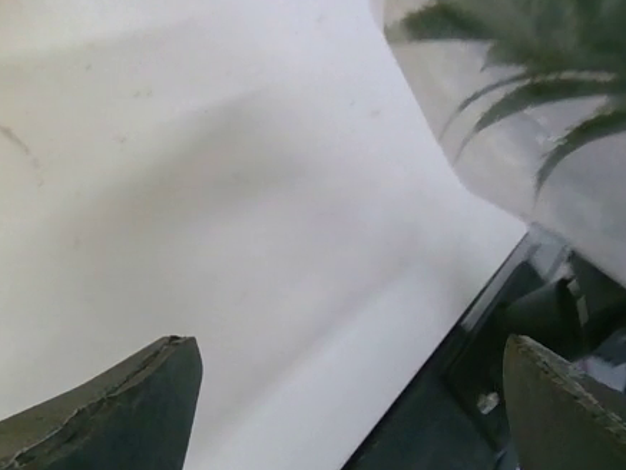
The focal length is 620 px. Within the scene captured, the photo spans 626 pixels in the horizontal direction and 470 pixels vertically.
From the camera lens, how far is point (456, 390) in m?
0.418

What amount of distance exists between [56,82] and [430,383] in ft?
0.943

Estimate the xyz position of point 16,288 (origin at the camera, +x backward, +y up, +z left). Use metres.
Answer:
(-0.277, -0.024, 0.128)

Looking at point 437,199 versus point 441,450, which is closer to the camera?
point 441,450

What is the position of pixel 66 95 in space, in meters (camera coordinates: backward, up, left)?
(-0.343, 0.074, 0.130)

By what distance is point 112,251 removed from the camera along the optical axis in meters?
0.314

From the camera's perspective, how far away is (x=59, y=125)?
13.05 inches

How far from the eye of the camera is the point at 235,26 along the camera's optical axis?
0.462 m

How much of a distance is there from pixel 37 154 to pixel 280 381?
0.551 feet

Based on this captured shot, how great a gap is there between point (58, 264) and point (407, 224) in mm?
265

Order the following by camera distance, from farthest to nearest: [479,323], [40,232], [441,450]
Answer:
[479,323], [441,450], [40,232]

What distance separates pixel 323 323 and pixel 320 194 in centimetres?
9.9

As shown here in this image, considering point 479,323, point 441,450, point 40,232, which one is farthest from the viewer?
point 479,323

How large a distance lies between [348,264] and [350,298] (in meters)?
0.026

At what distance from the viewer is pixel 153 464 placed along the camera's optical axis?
4.65 inches

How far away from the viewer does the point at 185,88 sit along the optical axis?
1.317ft

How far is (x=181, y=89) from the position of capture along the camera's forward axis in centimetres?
39.8

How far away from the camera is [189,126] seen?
38.7cm

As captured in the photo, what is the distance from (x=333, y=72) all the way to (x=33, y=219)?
0.945 ft

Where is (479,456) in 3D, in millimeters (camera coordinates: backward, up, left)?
(-404, -149, -112)

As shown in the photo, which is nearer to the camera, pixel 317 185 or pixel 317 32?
pixel 317 185

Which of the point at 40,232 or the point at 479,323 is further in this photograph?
the point at 479,323

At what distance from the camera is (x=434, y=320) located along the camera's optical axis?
443 mm
